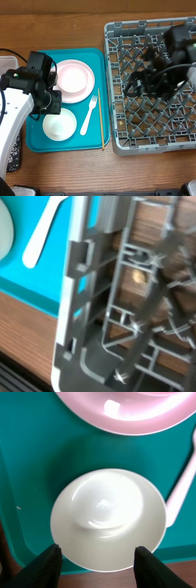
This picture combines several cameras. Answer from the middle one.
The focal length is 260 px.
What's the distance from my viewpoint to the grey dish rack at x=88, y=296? Estimated at 0.234 m.
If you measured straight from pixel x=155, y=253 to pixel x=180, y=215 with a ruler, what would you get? Just about 0.085 m.
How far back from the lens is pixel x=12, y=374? It's 0.428 m away.
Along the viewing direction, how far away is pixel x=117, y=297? That's 0.296 m.
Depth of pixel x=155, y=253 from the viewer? Looks like 0.172 m.
